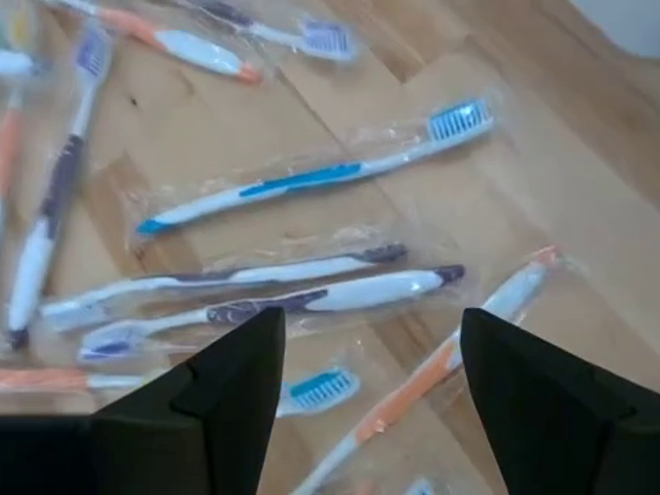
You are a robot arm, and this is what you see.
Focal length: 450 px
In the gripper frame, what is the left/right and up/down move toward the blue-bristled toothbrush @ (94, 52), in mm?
146 mm left / 72 mm up.
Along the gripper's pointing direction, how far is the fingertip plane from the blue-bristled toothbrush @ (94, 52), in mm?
180 mm.
